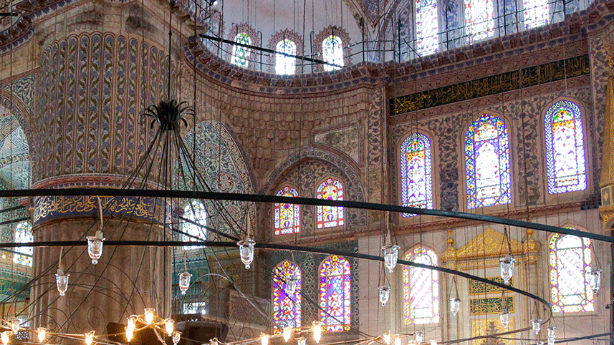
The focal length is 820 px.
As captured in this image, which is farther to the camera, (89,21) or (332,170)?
(332,170)

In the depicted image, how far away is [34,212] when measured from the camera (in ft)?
45.3

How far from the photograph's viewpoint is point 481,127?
18.0 m

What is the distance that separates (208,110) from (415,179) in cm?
476

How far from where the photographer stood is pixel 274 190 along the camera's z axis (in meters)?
19.1

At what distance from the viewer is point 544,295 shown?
1620cm

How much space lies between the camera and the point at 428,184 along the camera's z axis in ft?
59.1

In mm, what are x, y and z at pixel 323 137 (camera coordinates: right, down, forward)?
(338, -784, 19005)

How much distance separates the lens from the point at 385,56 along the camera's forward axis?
63.1ft

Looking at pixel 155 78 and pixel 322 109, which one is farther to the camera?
pixel 322 109

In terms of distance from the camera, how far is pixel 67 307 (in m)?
12.6

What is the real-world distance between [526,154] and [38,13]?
984cm

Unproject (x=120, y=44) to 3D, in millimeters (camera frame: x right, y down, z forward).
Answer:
(-3119, -2131, 13675)

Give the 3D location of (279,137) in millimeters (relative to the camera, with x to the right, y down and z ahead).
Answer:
(-659, -804, 19213)

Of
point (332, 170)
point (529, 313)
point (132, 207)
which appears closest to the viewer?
point (132, 207)

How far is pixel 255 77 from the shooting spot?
62.1ft

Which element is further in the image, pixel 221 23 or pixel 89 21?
pixel 221 23

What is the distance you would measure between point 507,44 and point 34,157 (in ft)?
32.0

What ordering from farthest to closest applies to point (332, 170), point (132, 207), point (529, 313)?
point (332, 170)
point (529, 313)
point (132, 207)

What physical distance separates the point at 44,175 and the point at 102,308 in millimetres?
2602

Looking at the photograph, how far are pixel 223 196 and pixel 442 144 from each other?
14904 millimetres

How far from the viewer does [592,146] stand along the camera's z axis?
1649 centimetres

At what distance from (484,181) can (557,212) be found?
66.6 inches
